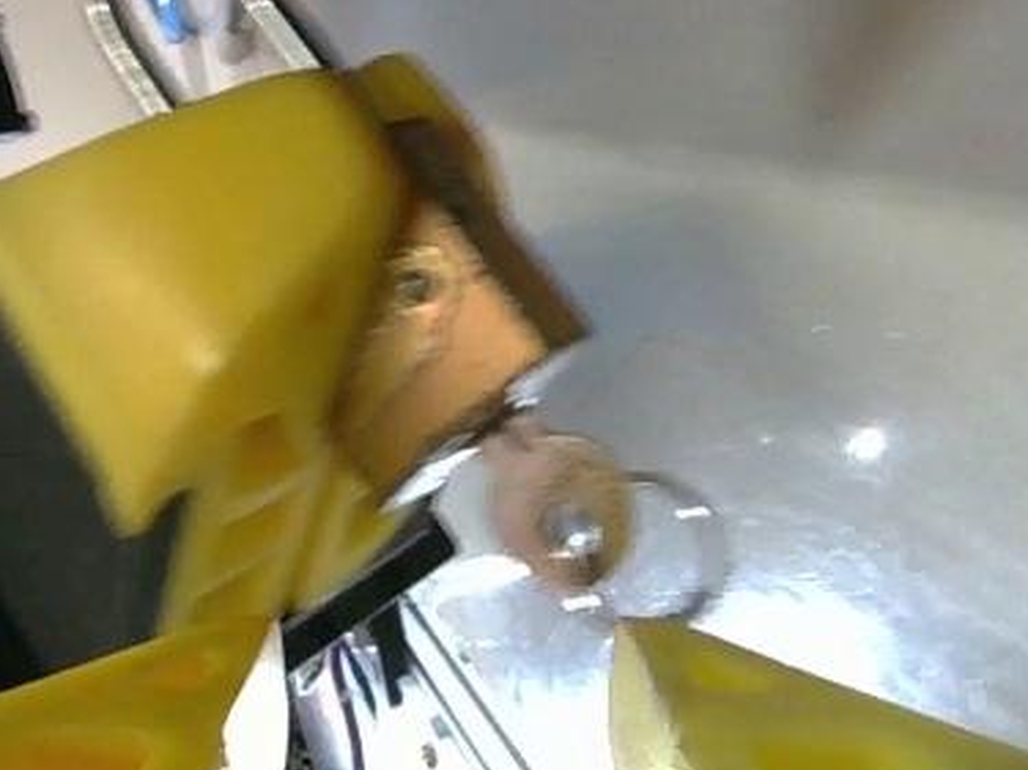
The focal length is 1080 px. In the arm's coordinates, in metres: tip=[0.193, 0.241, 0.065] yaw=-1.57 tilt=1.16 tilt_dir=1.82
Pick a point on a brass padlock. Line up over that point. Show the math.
Brass padlock: at (450, 324)
Where the gripper would land: (929, 476)
Error right in the picture: about -0.018 m
Error up in the picture: about 0.022 m
Picture right, in the arm's axes = (cos(yaw), sin(yaw)) = (cos(-1.57), sin(-1.57)) = (0.001, -1.000)
Picture up, in the arm's axes = (-sin(yaw), cos(yaw)) = (1.000, 0.001)
Move = error right * picture right + error up * picture up = -0.018 * (0.001, -1.000) + 0.022 * (1.000, 0.001) = (0.022, 0.018) m
New position = tip + move = (0.193, 0.241) + (0.022, 0.018) = (0.215, 0.259) m
Length of the move = sqrt(0.022^2 + 0.018^2) = 0.028 m
Already lined up (within 0.02 m)? 0.028 >= 0.02, so no
